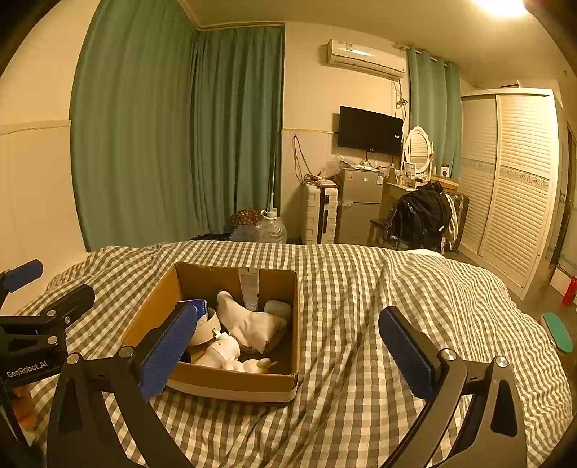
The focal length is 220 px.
[request] The spot at pixel (x=328, y=127) and the spot at pixel (x=171, y=144): which is further from the camera?
A) the spot at pixel (x=171, y=144)
B) the spot at pixel (x=328, y=127)
[reply] B)
[request] So how far away from us is the spot at pixel (x=361, y=372) in this picture?
A) 11 cm
B) 24 cm
[reply] B)
[request] Please give distance of the spot at pixel (x=171, y=144) from the spot at pixel (x=283, y=135).
A) 235 cm
B) 1076 cm
C) 110 cm
D) 503 cm
[reply] C)
